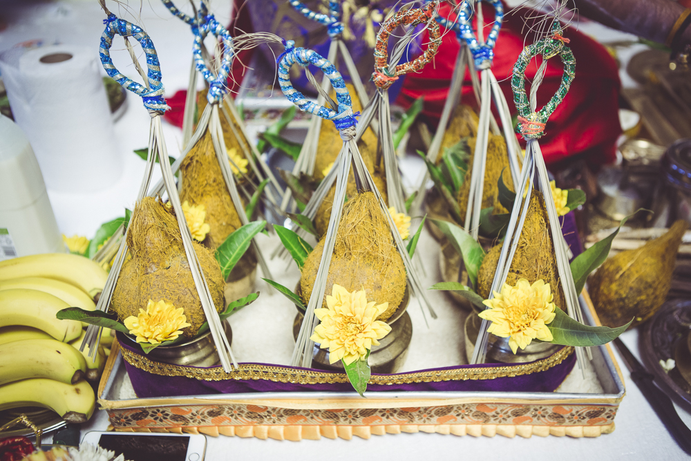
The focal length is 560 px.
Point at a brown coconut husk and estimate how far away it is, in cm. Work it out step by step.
Position in the image: (163, 267)
Opposite edges: (134, 209), (196, 332)
Size in the image = sqrt((196 - 134)^2 + (332 - 209)^2) = 138 px
Physical size ≈ 14.4 cm
Depth = focal length * physical size / size in the image = 560 * 14.4 / 138 = 58.4 cm
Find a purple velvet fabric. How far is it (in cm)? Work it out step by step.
Position in the image: (201, 388)
Opposite edges: (132, 385), (564, 378)
Size in the image = sqrt((564 - 132)^2 + (385 - 378)^2) = 432 px
Physical size ≈ 47.3 cm
Depth = focal length * physical size / size in the image = 560 * 47.3 / 432 = 61.3 cm
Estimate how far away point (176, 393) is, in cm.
62.1
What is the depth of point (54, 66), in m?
0.825
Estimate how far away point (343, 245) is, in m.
0.594
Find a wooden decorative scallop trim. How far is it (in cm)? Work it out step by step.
Position in the image: (381, 429)
Opposite edges: (108, 429), (612, 429)
Size in the image = 612 - 108 = 504 px
Physical size ≈ 57.2 cm
Depth = focal length * physical size / size in the image = 560 * 57.2 / 504 = 63.6 cm
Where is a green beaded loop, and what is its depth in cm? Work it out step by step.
Position in the image: (518, 83)
Opposite edges: (524, 137), (558, 28)
Size in the image = sqrt((558 - 524)^2 + (137 - 28)^2) = 114 px
Physical size ≈ 11.2 cm
Depth = focal length * physical size / size in the image = 560 * 11.2 / 114 = 55.0 cm
